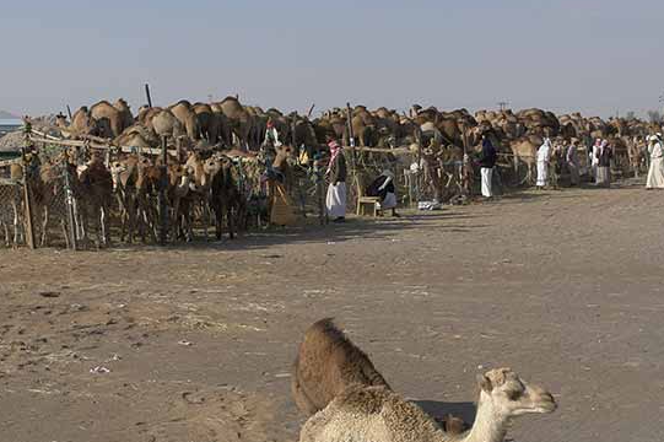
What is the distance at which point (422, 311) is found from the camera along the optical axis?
13.3 m

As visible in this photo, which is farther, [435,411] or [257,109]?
[257,109]

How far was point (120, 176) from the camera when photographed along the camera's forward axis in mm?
20694

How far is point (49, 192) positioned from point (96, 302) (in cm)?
656

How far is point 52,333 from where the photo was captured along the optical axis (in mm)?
11704

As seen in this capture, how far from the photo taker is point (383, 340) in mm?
11443

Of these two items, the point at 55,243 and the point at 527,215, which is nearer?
the point at 55,243

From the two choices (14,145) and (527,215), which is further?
(14,145)

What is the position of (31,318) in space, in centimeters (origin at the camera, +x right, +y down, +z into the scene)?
(-324, 105, 1257)

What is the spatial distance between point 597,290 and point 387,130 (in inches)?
926

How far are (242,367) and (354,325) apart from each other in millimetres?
2268

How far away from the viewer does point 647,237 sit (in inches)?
866

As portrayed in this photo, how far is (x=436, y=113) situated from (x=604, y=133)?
11820 millimetres

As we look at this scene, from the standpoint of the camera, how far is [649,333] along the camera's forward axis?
38.7 feet

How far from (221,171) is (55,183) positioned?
11.3ft

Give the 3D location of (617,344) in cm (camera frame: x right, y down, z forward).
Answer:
(267, 116, 1123)

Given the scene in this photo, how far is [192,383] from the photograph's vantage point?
9606 mm

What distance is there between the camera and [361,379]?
24.2ft

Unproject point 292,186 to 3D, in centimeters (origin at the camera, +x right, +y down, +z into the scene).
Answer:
(-87, -77, 2622)

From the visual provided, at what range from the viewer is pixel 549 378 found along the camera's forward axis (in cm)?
976

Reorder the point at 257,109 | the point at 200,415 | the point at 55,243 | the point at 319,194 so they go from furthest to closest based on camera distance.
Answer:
the point at 257,109, the point at 319,194, the point at 55,243, the point at 200,415

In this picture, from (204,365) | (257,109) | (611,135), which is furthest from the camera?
(611,135)

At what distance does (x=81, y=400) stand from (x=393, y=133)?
29.9 meters
